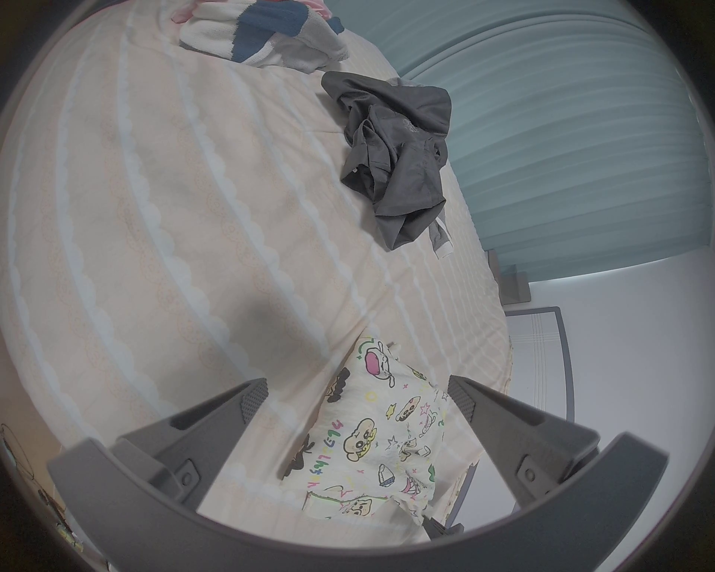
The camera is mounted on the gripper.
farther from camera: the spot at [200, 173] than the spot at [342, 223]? No
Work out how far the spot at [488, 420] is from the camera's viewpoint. Around 58 mm.
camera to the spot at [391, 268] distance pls The depth is 321 mm.
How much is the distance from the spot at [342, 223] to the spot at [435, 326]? Just about 308 mm.
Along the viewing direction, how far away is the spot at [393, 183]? About 224 mm.
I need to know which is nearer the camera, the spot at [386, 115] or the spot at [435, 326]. The closer one is the spot at [386, 115].
